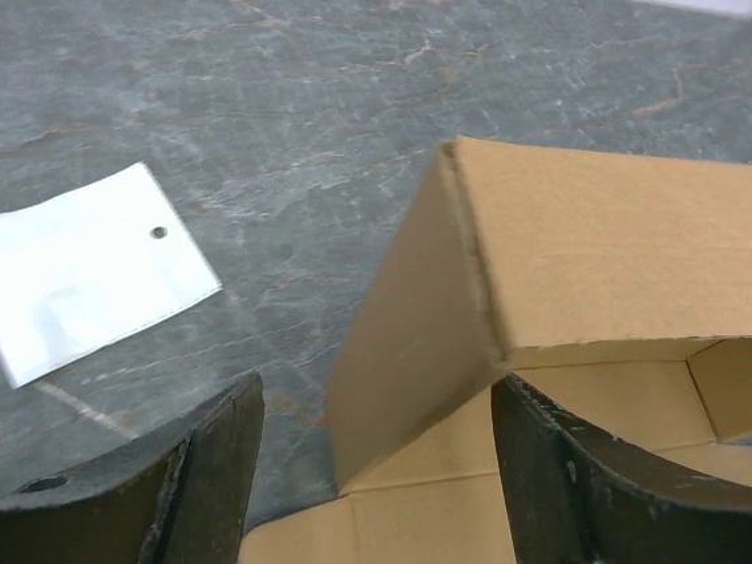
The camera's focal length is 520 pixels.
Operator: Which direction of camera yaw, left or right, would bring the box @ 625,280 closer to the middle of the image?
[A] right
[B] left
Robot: [A]
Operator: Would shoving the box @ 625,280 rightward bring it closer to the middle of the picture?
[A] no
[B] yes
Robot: [A]
